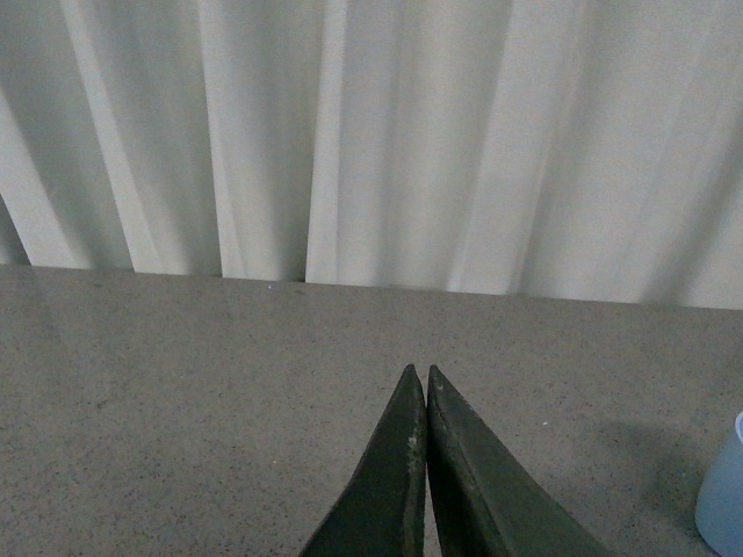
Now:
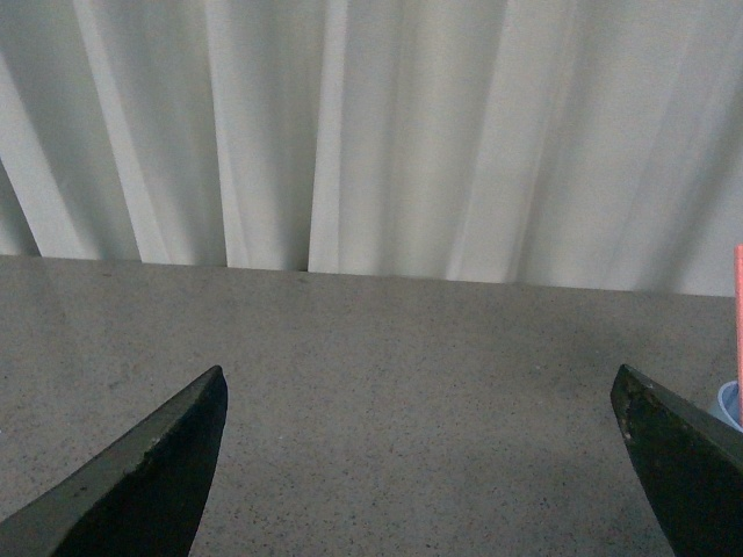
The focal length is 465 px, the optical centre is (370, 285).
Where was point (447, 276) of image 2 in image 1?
[448, 288]
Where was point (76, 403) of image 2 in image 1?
[61, 423]
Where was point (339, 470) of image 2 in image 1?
[336, 497]
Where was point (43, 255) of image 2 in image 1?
[33, 264]
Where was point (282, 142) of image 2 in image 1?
[279, 149]
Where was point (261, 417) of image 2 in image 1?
[255, 439]
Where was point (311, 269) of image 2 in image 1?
[309, 280]
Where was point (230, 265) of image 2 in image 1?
[225, 275]
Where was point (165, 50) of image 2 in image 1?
[157, 55]
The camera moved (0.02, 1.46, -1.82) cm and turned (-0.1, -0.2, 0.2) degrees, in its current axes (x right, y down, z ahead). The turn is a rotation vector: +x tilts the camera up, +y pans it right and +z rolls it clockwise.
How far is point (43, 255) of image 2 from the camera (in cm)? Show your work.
Same point in image 1: (33, 264)
Lens distortion: small
Corrected for the turn = (33, 264) rotated by (0.1, 0.2, -0.2) degrees = (35, 264)
Parallax in y = 264 − 255 = 9 px, too small to triangulate
Depth by eye ≈ 70.1 cm
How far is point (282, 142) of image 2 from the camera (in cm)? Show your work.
Same point in image 1: (279, 149)
Lens distortion: small
Corrected for the turn = (279, 149) rotated by (0.1, 0.2, -0.2) degrees = (280, 149)
Parallax in y = 149 − 142 = 7 px, too small to triangulate
Depth by eye ≈ 59.4 cm
